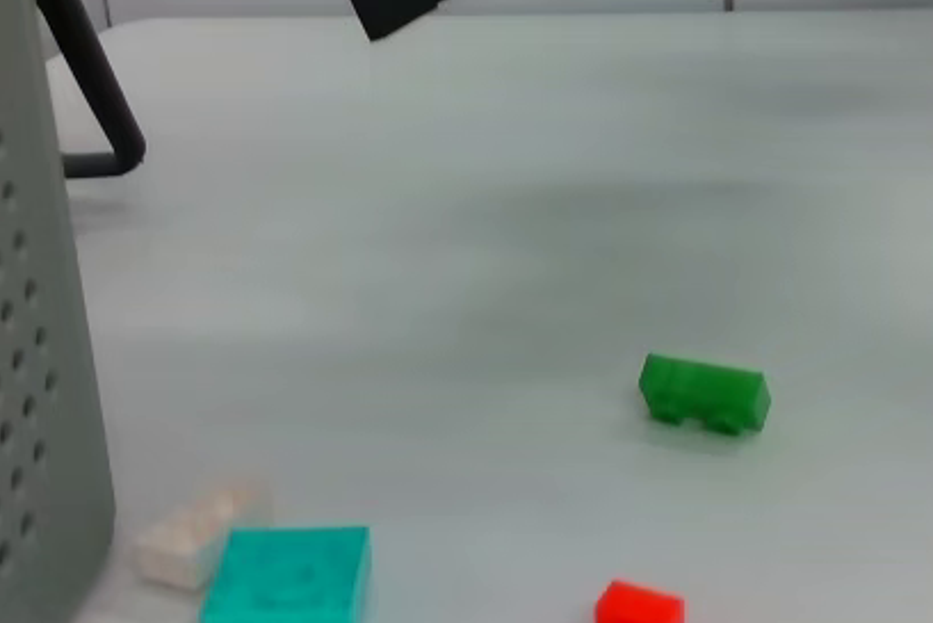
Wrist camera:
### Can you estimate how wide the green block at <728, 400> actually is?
~14 millimeters.

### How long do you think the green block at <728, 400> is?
~34 millimeters.

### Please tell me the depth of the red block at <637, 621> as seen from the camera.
~274 millimeters.

